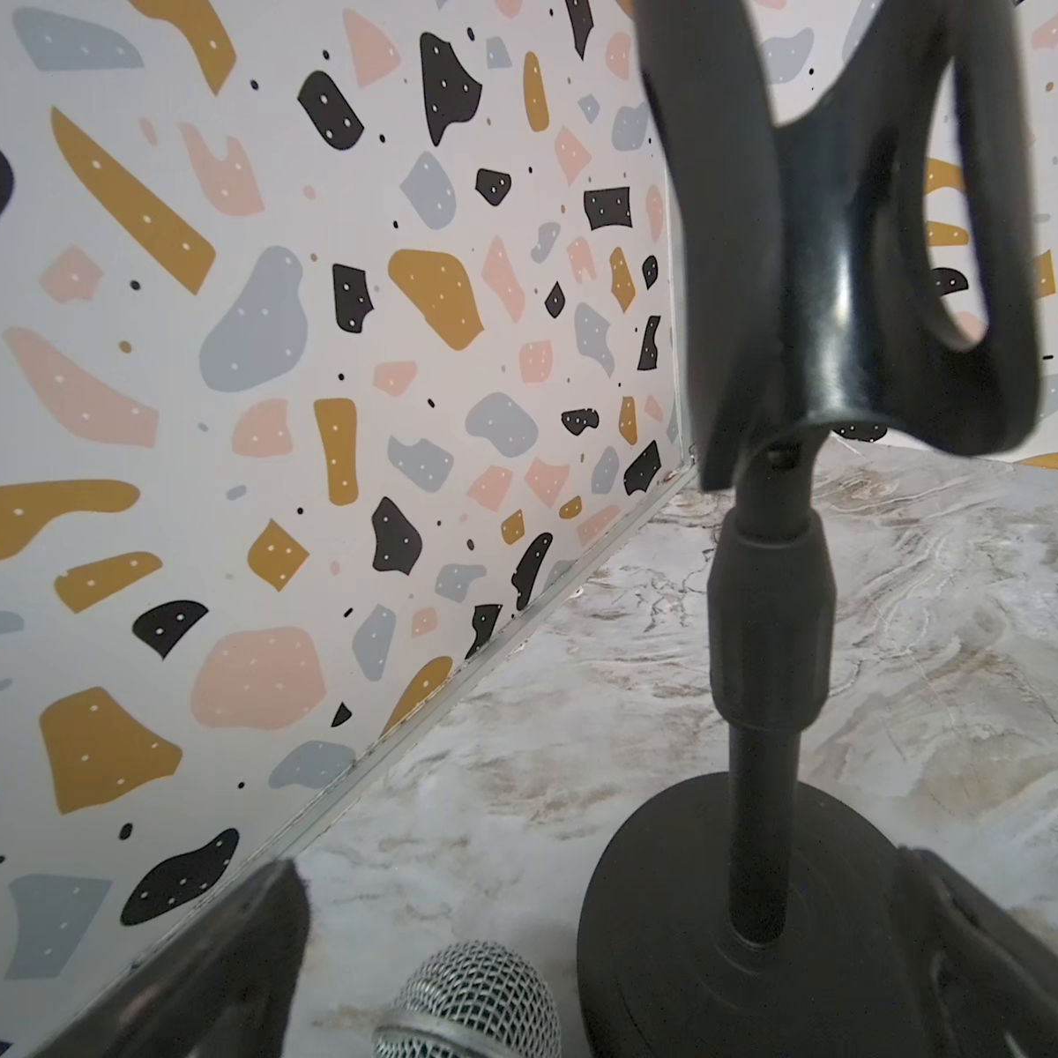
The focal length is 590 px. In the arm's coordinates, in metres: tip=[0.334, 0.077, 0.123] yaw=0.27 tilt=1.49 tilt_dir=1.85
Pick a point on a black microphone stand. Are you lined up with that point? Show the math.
Black microphone stand: pixel (771, 597)
Where the gripper would land, going straight down: below the picture
Error right in the picture ~ 0.034 m
Error up in the picture ~ 0.033 m
Picture right, in the arm's axes = (cos(yaw), sin(yaw)) = (cos(0.27), sin(0.27)) = (0.964, 0.267)
Picture up, in the arm's axes = (-sin(yaw), cos(yaw)) = (-0.267, 0.964)
Move = error right * picture right + error up * picture up = 0.034 * (0.964, 0.267) + 0.033 * (-0.267, 0.964) = (0.024, 0.041) m
New position = tip + move = (0.334, 0.077) + (0.024, 0.041) = (0.358, 0.118) m
Length of the move = sqrt(0.024**2 + 0.041**2) = 0.048 m
Lined up (within 0.02 m)? 0.048 >= 0.02, so no
